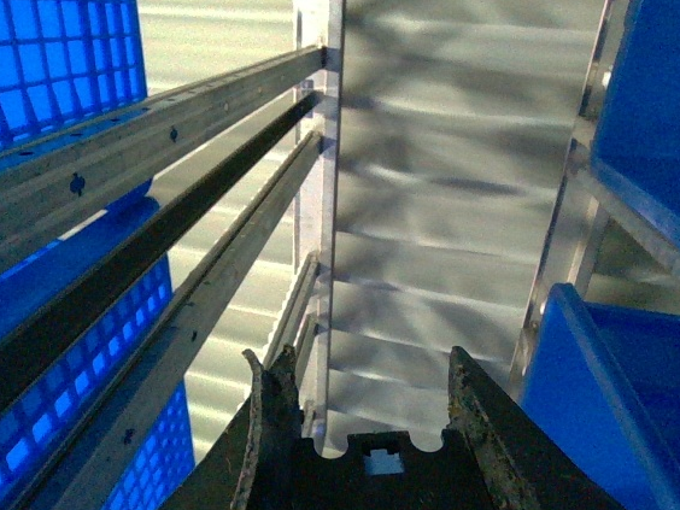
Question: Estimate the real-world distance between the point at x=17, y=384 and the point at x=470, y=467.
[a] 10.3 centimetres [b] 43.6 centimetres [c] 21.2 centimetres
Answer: [c] 21.2 centimetres

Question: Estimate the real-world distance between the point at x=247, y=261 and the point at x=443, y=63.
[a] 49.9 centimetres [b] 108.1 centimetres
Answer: [a] 49.9 centimetres

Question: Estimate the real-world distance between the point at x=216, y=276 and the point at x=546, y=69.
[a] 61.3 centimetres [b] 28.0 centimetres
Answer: [a] 61.3 centimetres

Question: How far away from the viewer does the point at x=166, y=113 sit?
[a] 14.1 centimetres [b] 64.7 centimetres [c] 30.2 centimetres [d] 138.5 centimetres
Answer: [c] 30.2 centimetres

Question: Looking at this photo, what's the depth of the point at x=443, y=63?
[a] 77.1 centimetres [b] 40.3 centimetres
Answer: [a] 77.1 centimetres

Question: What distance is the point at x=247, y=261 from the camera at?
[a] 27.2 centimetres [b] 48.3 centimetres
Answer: [b] 48.3 centimetres

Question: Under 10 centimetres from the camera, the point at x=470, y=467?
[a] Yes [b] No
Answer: [a] Yes

